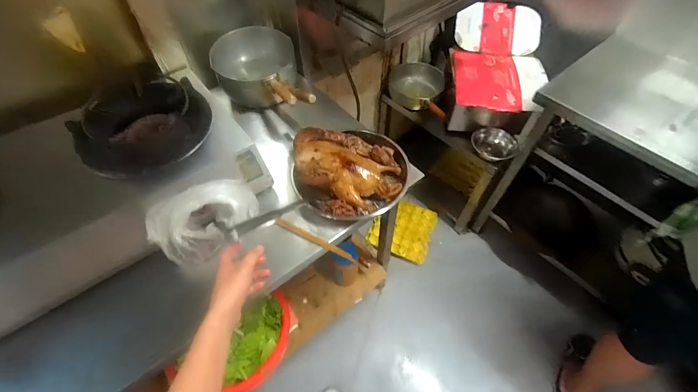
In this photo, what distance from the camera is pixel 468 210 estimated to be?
1.433 metres

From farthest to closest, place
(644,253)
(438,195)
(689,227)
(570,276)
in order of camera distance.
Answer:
(438,195), (570,276), (644,253), (689,227)

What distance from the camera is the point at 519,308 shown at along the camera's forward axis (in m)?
1.357

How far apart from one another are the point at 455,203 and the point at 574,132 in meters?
0.650

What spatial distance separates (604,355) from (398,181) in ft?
3.509

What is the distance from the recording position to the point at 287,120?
3.145 feet

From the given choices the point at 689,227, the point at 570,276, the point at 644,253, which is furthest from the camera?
the point at 570,276

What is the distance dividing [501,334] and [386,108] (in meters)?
1.095

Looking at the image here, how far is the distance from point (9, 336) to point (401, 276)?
1227 millimetres

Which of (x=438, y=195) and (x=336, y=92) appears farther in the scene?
(x=438, y=195)

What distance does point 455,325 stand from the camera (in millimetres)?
1355

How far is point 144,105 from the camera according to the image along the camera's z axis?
0.802 meters

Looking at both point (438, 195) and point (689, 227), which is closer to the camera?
point (689, 227)

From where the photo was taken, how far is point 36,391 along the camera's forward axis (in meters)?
0.630

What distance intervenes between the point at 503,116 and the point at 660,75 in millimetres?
477

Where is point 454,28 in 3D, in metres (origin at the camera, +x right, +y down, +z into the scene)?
(0.408, -0.652, 1.234)

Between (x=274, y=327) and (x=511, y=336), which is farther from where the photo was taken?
(x=511, y=336)

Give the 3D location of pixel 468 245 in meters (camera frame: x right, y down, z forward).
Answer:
(0.562, 0.234, 1.498)

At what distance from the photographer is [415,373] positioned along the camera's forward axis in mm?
1290

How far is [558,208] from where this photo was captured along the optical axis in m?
1.410

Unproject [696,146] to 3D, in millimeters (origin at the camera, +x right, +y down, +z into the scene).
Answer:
(894, -128, 817)

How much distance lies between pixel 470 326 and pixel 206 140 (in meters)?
1.244

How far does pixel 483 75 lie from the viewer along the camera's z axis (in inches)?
44.22
